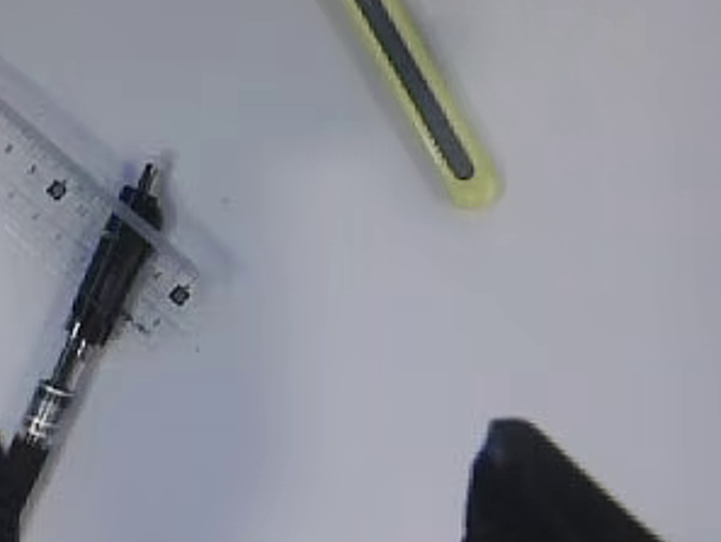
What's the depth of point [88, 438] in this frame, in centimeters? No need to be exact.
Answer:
From where the picture was taken, point [88, 438] is about 37 cm away.
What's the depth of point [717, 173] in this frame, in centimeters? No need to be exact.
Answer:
From where the picture was taken, point [717, 173] is about 37 cm away.
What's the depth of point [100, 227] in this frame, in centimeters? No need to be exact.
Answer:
From where the picture was taken, point [100, 227] is about 36 cm away.
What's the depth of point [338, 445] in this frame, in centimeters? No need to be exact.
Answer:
From where the picture was taken, point [338, 445] is about 37 cm away.
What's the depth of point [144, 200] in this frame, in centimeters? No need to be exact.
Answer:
From where the picture was taken, point [144, 200] is about 36 cm away.
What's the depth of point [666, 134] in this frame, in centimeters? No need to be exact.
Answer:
From where the picture was taken, point [666, 134] is about 37 cm away.
